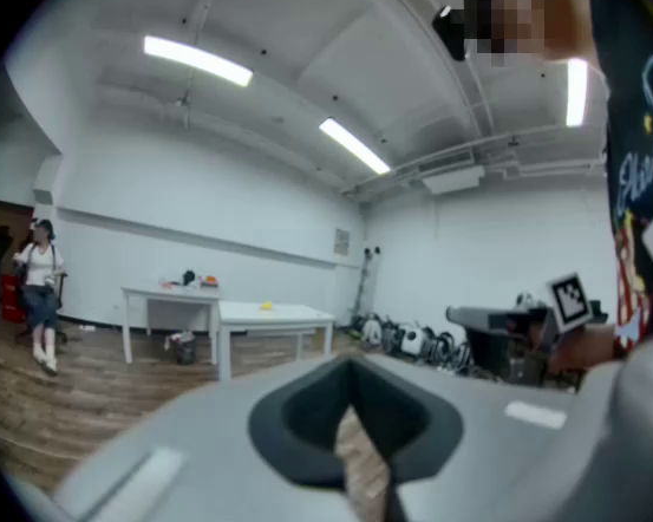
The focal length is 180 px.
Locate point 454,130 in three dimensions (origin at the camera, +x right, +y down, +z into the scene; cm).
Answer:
(182.1, -197.7, 190.7)

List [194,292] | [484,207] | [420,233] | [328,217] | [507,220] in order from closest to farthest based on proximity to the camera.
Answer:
[194,292], [507,220], [484,207], [420,233], [328,217]

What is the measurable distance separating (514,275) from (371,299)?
282.3cm

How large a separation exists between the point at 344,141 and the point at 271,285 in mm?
2492

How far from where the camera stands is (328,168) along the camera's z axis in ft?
10.297

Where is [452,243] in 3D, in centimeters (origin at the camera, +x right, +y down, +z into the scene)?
(223.3, -32.4, 270.3)

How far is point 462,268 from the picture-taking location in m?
2.511

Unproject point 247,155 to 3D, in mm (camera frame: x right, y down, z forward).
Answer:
(-1352, -1763, 2676)

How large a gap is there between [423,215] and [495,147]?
5.933 feet

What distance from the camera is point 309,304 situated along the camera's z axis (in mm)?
3516

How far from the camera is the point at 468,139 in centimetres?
194.3

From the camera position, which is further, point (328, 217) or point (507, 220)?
point (328, 217)

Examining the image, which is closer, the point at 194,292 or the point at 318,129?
the point at 194,292

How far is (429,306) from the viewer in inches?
112.95

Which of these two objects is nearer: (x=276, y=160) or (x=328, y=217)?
(x=276, y=160)

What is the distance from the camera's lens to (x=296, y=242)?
3294 millimetres

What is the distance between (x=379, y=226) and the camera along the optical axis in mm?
4076

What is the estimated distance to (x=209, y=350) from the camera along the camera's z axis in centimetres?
195.0

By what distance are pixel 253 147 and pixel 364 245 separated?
318.0cm

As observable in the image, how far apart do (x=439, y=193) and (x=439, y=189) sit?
0.134m

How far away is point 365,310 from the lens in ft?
13.022

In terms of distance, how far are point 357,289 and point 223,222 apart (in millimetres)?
3150

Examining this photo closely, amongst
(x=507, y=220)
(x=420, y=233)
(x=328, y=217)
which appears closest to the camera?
(x=507, y=220)
